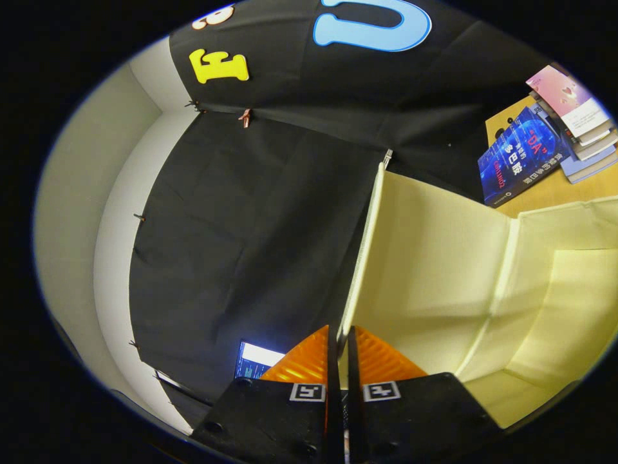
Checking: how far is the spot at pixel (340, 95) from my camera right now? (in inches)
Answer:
27.7 in, roughly.
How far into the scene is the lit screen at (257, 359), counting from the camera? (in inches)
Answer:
25.4 in, roughly.
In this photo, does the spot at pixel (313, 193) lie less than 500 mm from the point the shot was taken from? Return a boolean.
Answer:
False
